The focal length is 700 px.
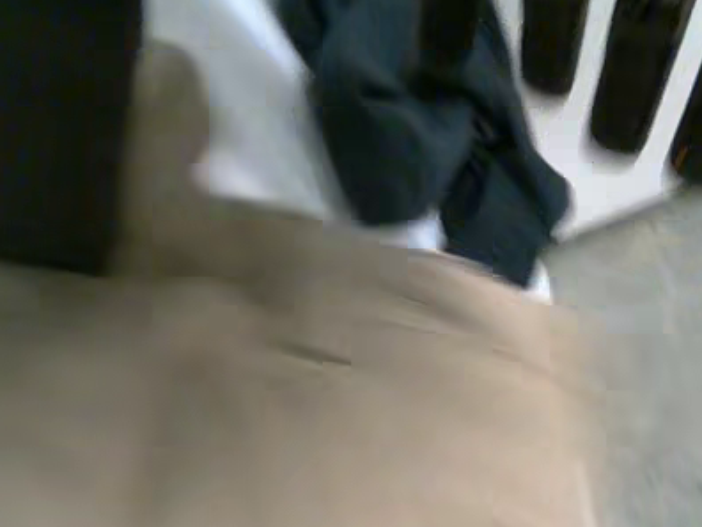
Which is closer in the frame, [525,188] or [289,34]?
[289,34]

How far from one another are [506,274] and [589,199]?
14.96 inches

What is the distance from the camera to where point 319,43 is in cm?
38.5

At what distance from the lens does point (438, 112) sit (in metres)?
0.421

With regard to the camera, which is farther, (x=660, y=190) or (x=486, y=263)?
(x=660, y=190)

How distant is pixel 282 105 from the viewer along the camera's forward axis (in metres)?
0.354

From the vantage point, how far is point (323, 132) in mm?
369

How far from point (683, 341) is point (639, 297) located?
82mm

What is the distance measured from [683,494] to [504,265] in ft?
0.975

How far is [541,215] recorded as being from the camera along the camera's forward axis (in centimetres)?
47.0

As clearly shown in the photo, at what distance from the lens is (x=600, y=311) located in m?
0.763

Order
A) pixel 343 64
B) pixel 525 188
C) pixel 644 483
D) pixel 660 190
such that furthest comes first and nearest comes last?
pixel 660 190, pixel 644 483, pixel 525 188, pixel 343 64

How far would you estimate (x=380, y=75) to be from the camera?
1.231ft

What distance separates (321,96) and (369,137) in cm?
3.3

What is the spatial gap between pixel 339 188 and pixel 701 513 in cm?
44.2

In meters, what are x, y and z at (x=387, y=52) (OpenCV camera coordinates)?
(0.021, -0.116, 0.391)

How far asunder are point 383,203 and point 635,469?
42.2cm

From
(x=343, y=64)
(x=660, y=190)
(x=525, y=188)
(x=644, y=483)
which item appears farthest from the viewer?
(x=660, y=190)

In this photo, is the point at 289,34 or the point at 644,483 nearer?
the point at 289,34

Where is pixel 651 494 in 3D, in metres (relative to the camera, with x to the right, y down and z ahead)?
(0.272, 0.209, 0.597)

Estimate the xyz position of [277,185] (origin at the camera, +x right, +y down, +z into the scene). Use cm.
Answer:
(-3.2, -3.5, 32.3)

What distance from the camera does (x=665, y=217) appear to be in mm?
795

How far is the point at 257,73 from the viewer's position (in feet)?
1.132
